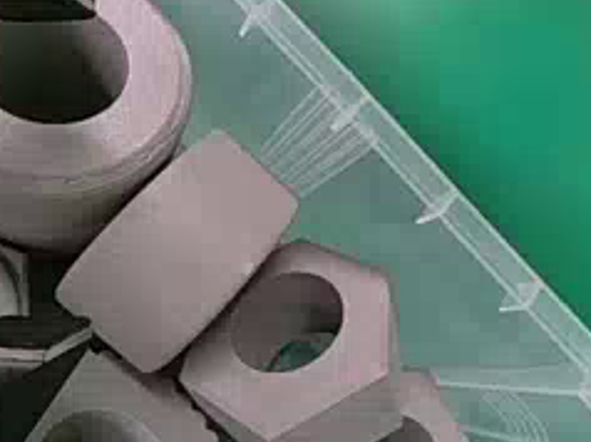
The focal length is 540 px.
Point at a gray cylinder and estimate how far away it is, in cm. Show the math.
Pixel: (184, 249)
Opposite edges: (100, 331), (262, 169)
Span in pixels = √((262 − 100)² + (331 − 169)²) = 229 px
Actual span ≈ 8.4 cm
Depth = focal length × actual span ÷ span in pixels = 540 × 8.4 ÷ 229 = 19.8 cm
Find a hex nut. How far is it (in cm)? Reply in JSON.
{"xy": [363, 338], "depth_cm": 21.4}
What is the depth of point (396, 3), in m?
0.425
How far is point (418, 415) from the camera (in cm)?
26.0
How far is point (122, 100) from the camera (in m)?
0.187
